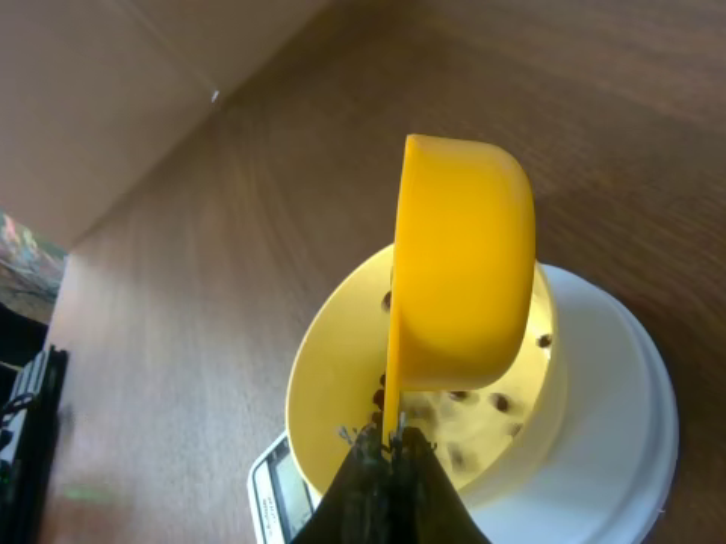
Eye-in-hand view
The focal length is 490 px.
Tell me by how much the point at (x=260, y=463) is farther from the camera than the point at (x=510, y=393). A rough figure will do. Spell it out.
Ten centimetres.
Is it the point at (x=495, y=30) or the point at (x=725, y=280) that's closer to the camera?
The point at (x=725, y=280).
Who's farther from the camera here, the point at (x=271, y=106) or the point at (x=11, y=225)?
The point at (x=11, y=225).
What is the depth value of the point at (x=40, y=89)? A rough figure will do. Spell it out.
Seventy-nine centimetres.
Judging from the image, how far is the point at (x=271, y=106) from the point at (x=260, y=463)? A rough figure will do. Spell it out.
Fifty-five centimetres.
